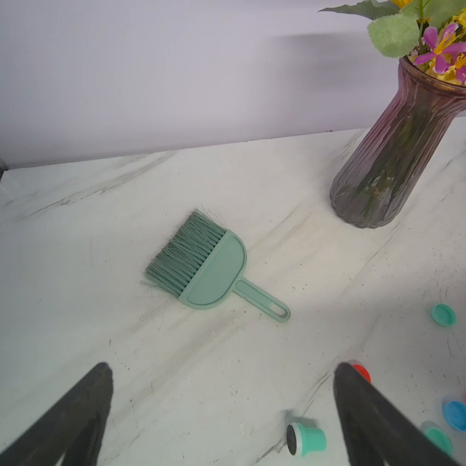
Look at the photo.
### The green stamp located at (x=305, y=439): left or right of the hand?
Horizontally, the green stamp located at (x=305, y=439) is offset from the gripper to the right.

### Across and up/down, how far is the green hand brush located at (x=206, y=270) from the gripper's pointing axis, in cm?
Aligning the claw with the green hand brush located at (x=206, y=270) in the tool frame takes 2.8 cm left and 12.3 cm down.

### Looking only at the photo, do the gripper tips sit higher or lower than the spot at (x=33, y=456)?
In the photo, the gripper tips appear higher than the spot at (x=33, y=456).

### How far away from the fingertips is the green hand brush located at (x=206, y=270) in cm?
Distance from the fingertips to the green hand brush located at (x=206, y=270): 26.9 cm.

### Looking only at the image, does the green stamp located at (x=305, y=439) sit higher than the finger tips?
No.

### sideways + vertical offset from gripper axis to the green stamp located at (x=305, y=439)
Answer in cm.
In the end effector's frame, pointing the fingers straight at the green stamp located at (x=305, y=439) calls for a shift of 7.7 cm right and 19.7 cm down.

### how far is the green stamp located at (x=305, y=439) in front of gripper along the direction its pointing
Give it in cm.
The gripper's remaining advance to be level with the green stamp located at (x=305, y=439) is 7.8 cm.

